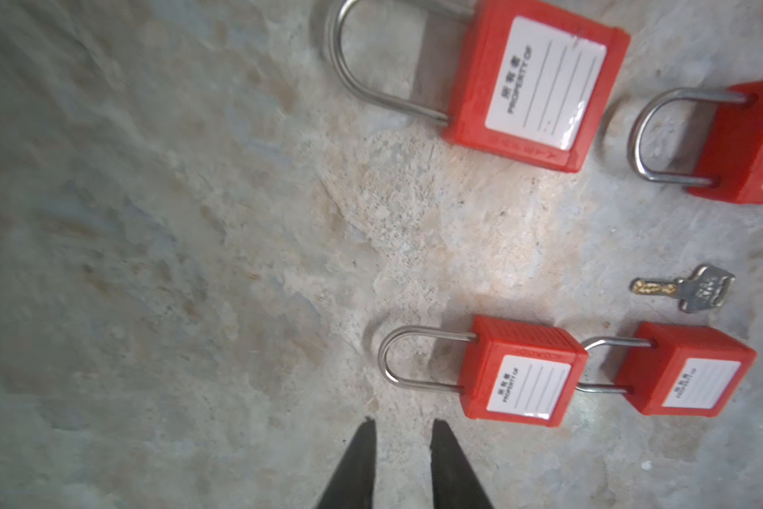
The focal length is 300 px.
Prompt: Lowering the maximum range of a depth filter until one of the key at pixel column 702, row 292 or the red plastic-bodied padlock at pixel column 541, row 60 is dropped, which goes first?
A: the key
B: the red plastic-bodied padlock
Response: A

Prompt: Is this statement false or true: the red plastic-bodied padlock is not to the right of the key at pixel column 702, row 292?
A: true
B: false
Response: A

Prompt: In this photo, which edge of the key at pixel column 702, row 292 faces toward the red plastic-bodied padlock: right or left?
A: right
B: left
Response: B

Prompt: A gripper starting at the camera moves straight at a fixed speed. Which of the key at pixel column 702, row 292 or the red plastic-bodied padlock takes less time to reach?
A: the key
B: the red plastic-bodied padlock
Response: B

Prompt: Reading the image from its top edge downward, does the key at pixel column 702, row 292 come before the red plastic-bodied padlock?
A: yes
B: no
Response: B

